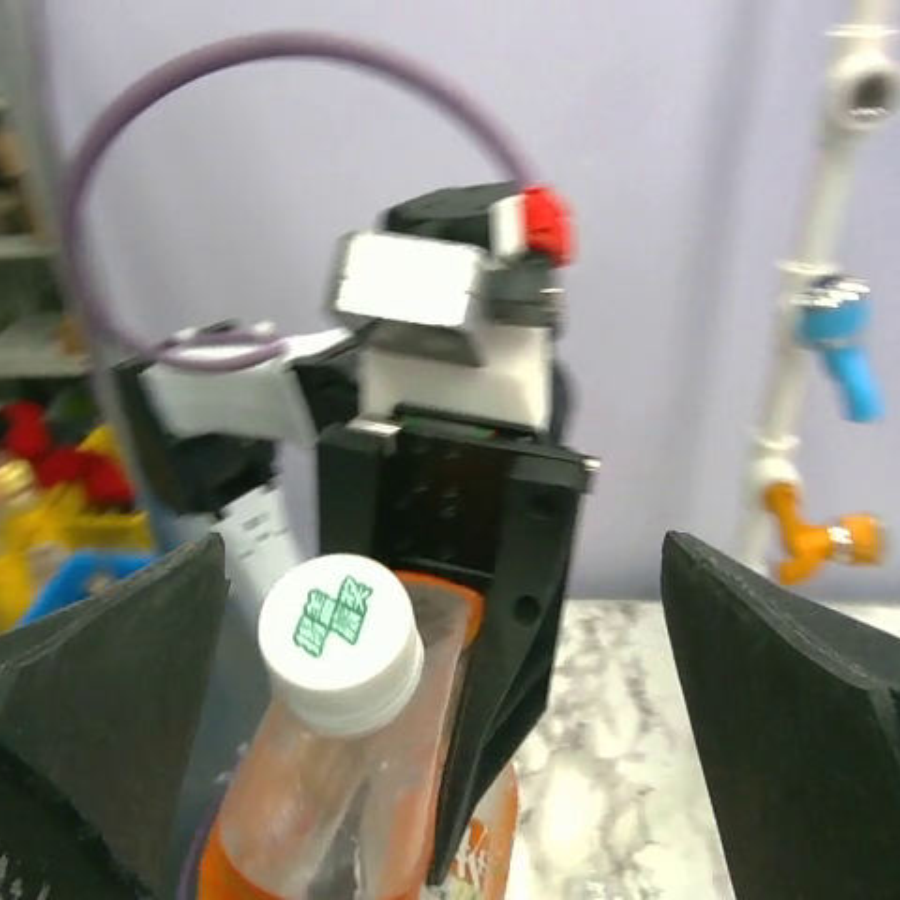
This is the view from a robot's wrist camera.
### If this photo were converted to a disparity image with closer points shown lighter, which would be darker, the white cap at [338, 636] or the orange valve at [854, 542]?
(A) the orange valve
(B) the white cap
(A) the orange valve

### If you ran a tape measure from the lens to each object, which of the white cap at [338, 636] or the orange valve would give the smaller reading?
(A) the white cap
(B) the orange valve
(A) the white cap

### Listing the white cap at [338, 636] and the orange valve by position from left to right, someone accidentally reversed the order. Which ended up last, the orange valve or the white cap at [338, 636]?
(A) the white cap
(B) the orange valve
(A) the white cap

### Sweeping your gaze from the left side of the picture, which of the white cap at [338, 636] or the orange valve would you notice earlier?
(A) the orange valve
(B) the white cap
(B) the white cap

